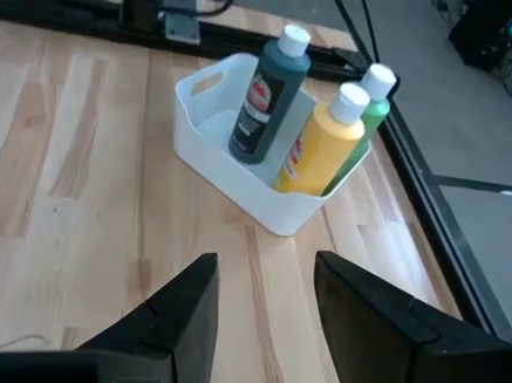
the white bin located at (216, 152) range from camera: 390 millimetres.
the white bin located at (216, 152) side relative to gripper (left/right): Left.
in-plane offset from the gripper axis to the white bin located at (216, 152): Left by 33 millimetres; down by 27 millimetres.
